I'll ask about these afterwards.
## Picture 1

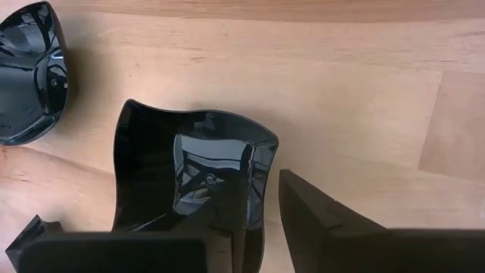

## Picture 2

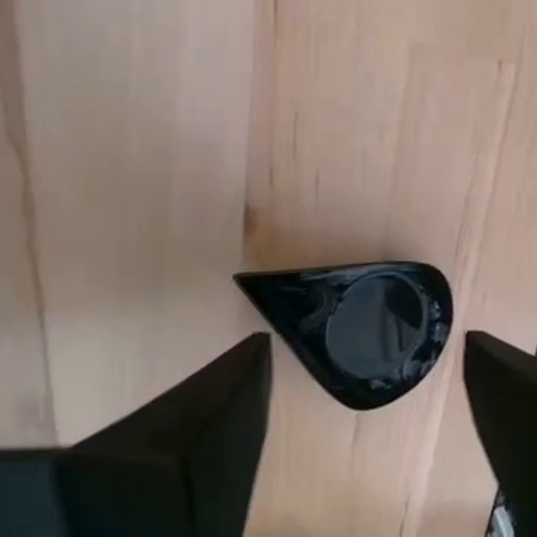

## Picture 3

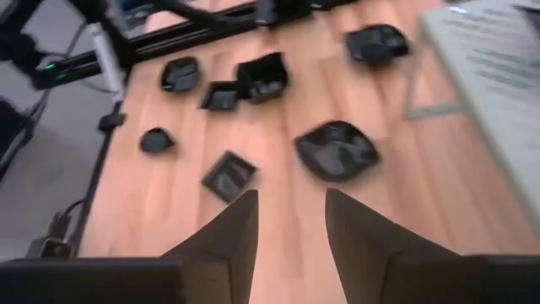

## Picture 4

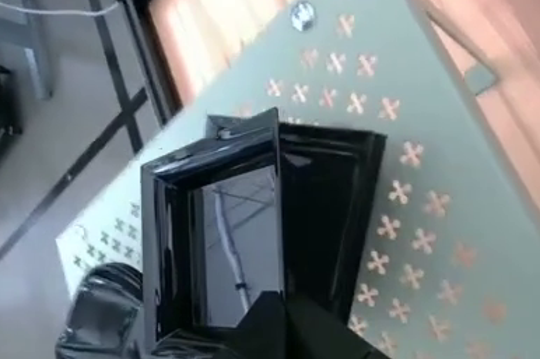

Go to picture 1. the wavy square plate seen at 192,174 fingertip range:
38 millimetres
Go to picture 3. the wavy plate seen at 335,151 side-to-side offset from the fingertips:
74 millimetres to the right
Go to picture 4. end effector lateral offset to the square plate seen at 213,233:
20 millimetres to the left
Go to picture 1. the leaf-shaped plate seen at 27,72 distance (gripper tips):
183 millimetres
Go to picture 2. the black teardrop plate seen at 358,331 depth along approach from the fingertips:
23 millimetres
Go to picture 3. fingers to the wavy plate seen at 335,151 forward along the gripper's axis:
228 millimetres
